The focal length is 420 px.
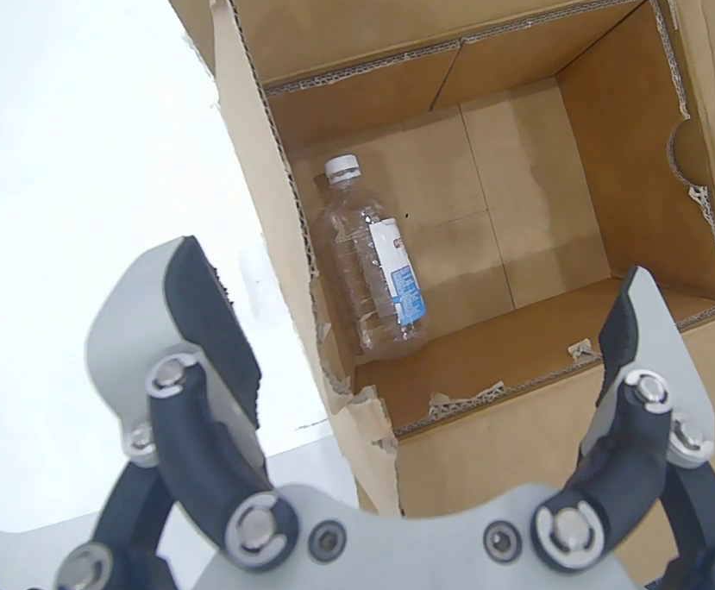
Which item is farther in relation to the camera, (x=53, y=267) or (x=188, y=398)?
(x=53, y=267)

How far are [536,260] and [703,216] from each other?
6.45 inches

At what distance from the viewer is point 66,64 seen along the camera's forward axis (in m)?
0.396

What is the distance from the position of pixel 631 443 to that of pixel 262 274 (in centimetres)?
38.6

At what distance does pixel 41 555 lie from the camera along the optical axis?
47.3 cm

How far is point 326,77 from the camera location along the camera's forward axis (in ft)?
0.813

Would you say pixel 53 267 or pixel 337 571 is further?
pixel 53 267

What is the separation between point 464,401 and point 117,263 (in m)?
0.353

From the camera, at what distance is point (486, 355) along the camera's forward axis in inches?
13.07

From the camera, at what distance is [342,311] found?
1.230 feet

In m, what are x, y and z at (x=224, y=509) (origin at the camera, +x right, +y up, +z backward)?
(-0.021, -0.035, -0.073)

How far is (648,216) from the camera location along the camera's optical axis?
0.324 metres

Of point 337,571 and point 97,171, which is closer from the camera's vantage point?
point 337,571

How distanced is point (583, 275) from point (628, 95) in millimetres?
187

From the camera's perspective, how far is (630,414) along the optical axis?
0.250 feet

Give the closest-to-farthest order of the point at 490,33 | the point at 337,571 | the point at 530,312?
the point at 337,571 < the point at 490,33 < the point at 530,312

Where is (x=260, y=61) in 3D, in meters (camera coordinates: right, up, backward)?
(-0.056, 0.133, -0.230)

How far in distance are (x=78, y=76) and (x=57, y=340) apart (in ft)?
0.837

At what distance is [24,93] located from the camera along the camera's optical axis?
40.1 centimetres

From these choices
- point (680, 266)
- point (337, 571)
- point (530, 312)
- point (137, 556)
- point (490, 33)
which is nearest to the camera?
point (337, 571)

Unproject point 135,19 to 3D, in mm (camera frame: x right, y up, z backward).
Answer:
(-215, 263, -389)

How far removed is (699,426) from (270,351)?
0.395 meters

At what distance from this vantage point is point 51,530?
0.468m
